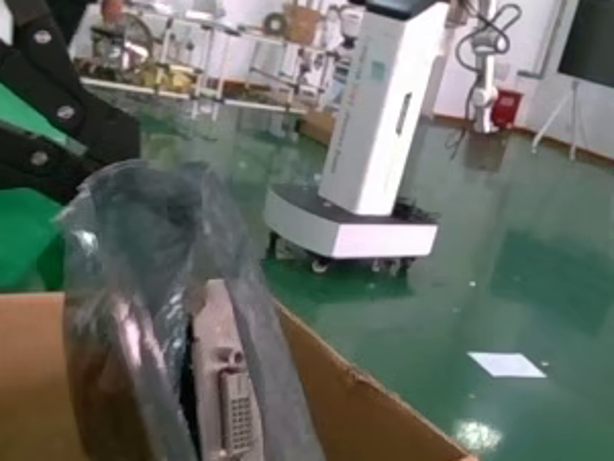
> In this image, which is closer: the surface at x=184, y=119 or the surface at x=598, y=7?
The surface at x=184, y=119, it seems.
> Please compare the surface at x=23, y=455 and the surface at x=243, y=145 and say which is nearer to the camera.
It's the surface at x=23, y=455.
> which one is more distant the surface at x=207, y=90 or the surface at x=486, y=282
I'd go with the surface at x=207, y=90.
